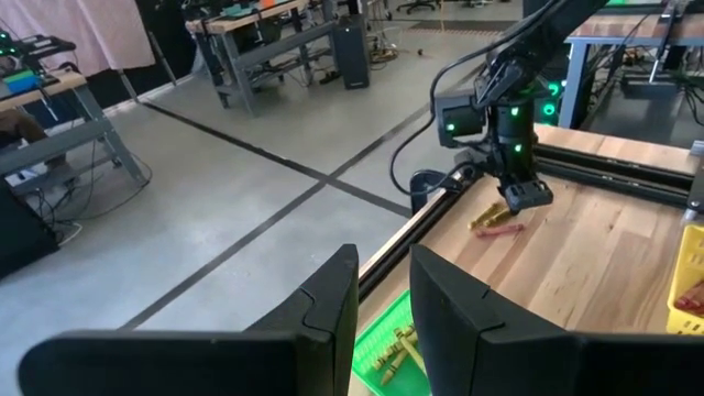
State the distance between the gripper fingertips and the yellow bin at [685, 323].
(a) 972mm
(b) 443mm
b

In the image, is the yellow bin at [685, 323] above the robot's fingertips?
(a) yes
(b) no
b

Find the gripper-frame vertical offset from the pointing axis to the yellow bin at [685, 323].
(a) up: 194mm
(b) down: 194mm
b

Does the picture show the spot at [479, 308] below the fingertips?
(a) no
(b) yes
b

